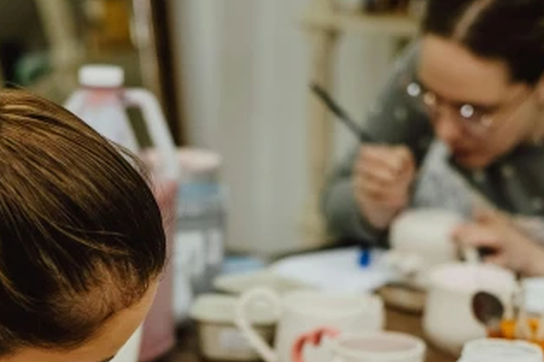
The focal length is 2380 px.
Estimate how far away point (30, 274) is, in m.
1.56
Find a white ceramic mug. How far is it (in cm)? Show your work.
Location: (303, 321)
Endpoints: (242, 331), (382, 307)
Size in pixels = √((382 - 242)² + (331 - 307)²) = 142 px
Real size ≈ 13.0 cm
Depth = focal length × real size / size in pixels = 2380 × 13.0 / 142 = 217.9 cm
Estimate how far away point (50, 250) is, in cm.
155.6
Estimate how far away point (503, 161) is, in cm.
271.7
